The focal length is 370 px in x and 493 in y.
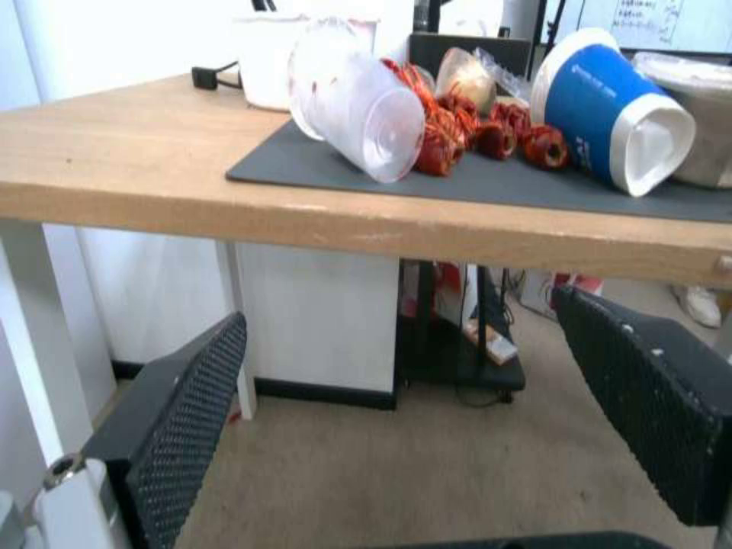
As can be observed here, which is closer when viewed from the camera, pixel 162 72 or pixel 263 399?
pixel 162 72

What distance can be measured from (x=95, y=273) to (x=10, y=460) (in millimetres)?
387

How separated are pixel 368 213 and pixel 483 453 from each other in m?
0.95

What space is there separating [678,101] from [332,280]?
806 millimetres

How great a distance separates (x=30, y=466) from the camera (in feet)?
2.89

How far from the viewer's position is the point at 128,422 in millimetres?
75

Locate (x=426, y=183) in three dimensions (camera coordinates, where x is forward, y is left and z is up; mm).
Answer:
(284, -45, 57)

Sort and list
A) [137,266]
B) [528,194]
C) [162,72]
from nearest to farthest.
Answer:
[528,194] → [162,72] → [137,266]

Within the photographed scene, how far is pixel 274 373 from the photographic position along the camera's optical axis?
1.13 meters

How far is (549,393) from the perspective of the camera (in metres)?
1.23

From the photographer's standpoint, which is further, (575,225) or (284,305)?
(284,305)

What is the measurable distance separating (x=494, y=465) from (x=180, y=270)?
3.149 ft

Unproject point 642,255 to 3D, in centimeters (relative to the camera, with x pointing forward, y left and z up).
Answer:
(22.8, -17.0, 1.2)

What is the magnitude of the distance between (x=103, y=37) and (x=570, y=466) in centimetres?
143.1

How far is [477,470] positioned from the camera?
100.6cm

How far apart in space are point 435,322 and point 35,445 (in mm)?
1165

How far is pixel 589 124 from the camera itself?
293mm

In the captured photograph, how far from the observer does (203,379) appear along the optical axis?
0.296ft

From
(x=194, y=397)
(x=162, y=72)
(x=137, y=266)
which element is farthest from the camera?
(x=137, y=266)

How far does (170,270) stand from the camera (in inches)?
40.45

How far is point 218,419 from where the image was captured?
99 mm

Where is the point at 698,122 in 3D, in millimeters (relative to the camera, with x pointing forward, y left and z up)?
(276, -248, 91)

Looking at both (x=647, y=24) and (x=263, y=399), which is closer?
(x=263, y=399)
